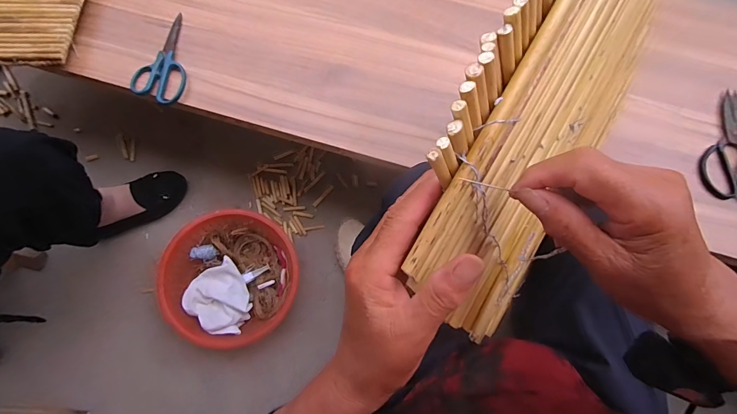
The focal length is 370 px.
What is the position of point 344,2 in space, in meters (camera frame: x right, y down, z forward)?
(-0.044, -0.375, 0.672)

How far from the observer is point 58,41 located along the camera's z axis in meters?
0.608

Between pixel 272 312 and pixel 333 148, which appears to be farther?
pixel 272 312

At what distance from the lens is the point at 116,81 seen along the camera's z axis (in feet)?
2.085

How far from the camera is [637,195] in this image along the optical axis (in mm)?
171

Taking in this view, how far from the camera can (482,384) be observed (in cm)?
36.4

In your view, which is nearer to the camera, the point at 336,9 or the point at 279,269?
the point at 336,9

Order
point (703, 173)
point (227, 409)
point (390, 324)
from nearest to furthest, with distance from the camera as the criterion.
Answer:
point (390, 324) < point (703, 173) < point (227, 409)

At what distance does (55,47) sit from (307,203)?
51.6 centimetres

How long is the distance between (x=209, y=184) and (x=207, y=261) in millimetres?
199

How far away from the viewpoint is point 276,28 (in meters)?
0.656

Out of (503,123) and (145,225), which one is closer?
(503,123)

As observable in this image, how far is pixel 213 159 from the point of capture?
887mm

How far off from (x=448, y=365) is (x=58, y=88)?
42.54 inches

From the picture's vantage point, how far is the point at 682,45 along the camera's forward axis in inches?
25.29

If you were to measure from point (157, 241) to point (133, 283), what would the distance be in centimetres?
10.3

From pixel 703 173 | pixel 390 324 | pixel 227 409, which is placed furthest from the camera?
pixel 227 409

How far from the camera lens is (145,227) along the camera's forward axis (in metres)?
0.826

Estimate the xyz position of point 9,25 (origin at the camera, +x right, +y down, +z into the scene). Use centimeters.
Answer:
(-59.5, -30.2, 60.8)

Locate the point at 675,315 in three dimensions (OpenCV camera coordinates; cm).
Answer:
(16.0, 5.6, 19.1)

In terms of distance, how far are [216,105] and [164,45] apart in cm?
15.3

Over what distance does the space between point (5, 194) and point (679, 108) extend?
103.1 centimetres

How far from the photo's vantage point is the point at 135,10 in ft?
2.169
